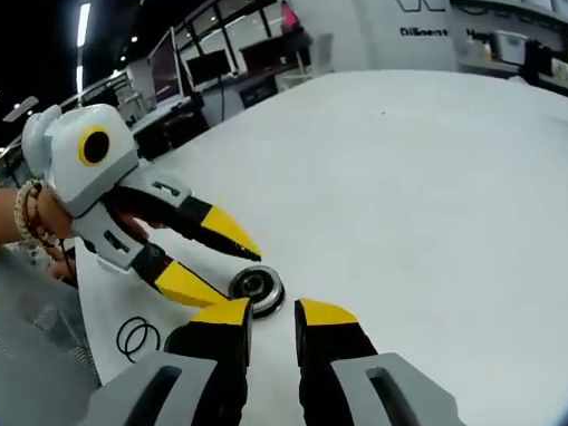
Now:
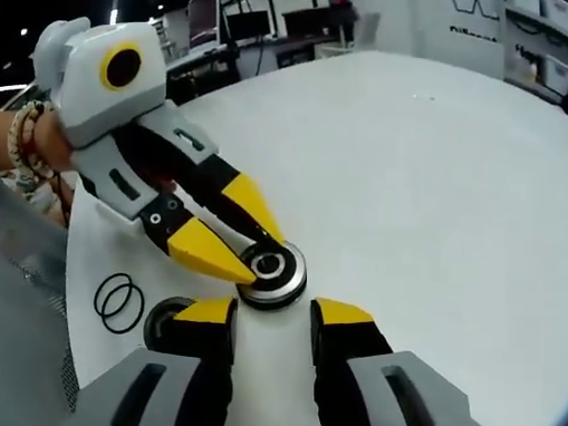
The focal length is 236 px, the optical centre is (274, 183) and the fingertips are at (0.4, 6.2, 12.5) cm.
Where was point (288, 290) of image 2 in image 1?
[268, 301]
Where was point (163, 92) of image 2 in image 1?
[135, 155]
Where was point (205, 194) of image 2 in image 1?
[190, 229]
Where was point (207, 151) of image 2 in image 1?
[182, 194]
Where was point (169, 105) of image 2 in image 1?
[143, 164]
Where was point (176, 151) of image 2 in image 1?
[158, 200]
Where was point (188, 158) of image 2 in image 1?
[168, 204]
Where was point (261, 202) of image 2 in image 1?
[235, 226]
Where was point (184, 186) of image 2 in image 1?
[172, 226]
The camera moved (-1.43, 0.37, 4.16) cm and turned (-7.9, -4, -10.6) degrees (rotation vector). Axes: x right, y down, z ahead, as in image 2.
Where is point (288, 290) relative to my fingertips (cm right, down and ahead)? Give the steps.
Same point in image 1: (268, 301)
Lens distortion: too large to triangulate
Depth by eye ~ 11.6 cm
Right of the camera ~ 0.8 cm
Down from the camera ~ 5.7 cm
Offset = (right, down, depth) - fingertips = (0.8, 5.7, 11.6) - (0.4, 6.2, 12.5) = (0.4, -0.5, -0.9) cm
Between the fingers? yes
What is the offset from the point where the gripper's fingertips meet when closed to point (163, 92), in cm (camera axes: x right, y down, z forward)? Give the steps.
Same point in image 1: (135, 155)
Lens distortion: too large to triangulate
Depth by eye ~ 14.0 cm
Right of the camera ~ -7.6 cm
Down from the camera ~ -6.3 cm
Offset = (right, down, depth) - fingertips = (-7.6, -6.3, 14.0) - (0.4, 6.2, 12.5) = (-8.0, -12.5, 1.5) cm
Between the fingers? no
